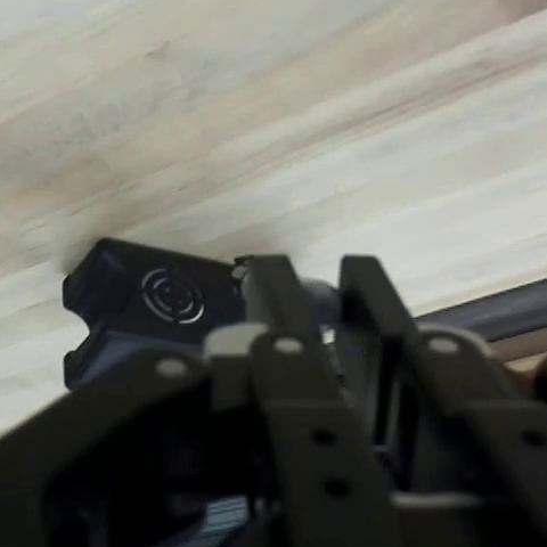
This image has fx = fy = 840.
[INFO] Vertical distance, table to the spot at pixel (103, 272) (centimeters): 2.7
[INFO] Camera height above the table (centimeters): 33.2
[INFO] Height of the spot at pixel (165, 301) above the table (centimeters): 5.0
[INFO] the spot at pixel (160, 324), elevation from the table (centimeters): 7.0
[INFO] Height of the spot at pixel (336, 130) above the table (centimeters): 0.0
